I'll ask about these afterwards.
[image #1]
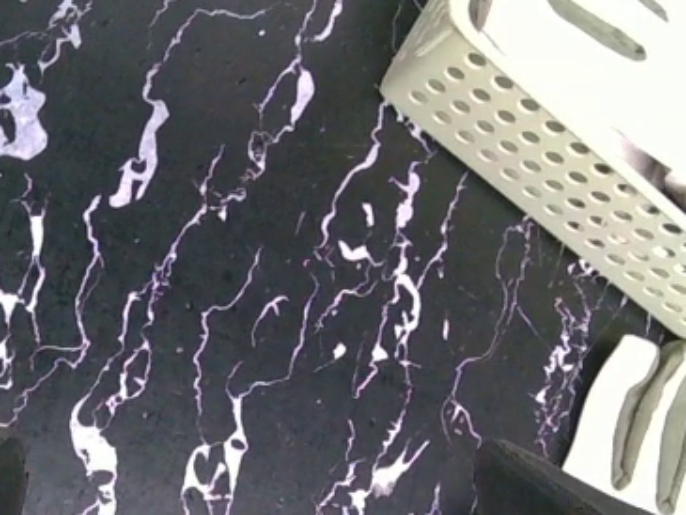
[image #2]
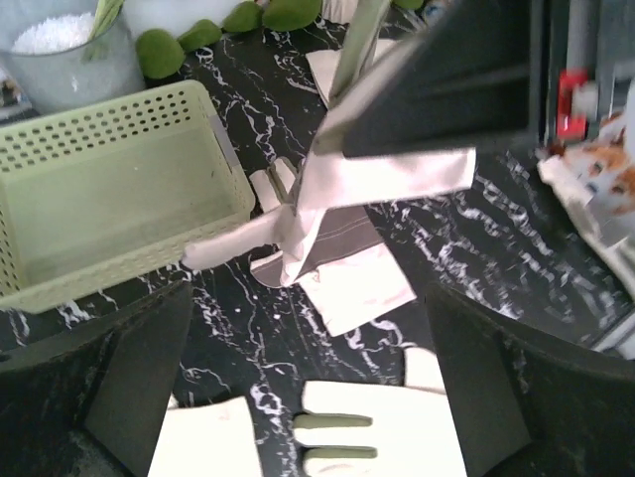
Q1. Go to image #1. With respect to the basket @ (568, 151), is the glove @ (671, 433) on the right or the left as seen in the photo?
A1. right

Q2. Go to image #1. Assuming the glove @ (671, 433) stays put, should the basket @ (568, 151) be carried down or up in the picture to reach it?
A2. down

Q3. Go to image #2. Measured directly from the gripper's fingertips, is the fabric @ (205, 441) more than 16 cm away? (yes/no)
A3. yes

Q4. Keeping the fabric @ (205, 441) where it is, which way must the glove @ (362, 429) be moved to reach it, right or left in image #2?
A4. left

